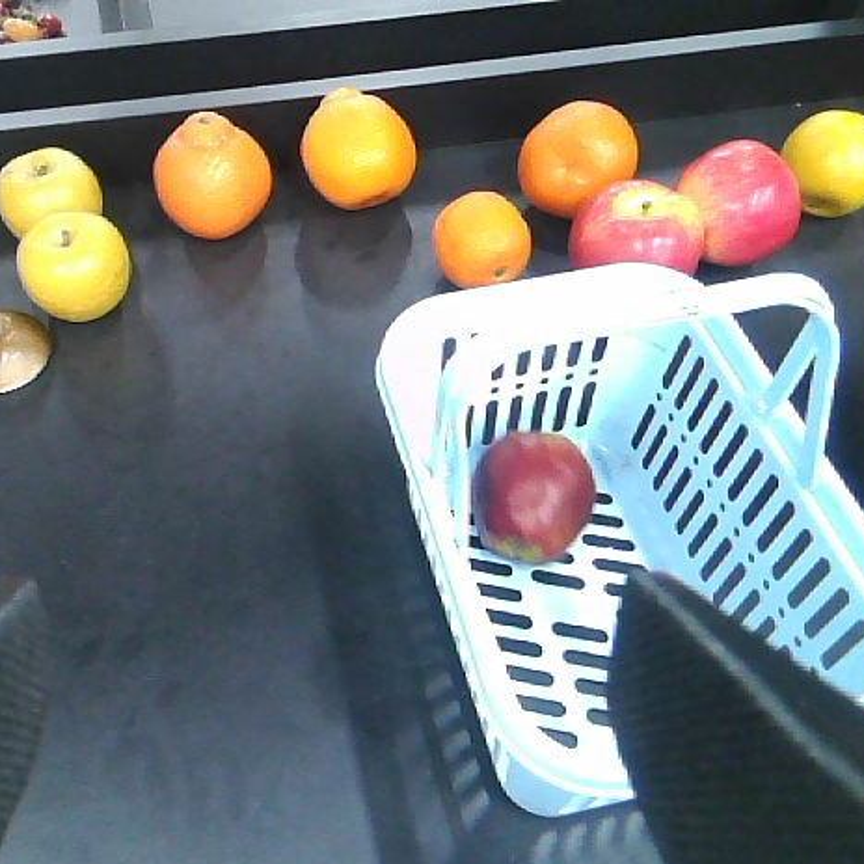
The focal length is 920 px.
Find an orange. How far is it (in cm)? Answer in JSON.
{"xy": [213, 172], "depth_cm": 71.4}
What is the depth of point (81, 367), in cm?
68.5
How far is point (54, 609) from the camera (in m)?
0.500
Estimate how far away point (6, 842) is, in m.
0.427
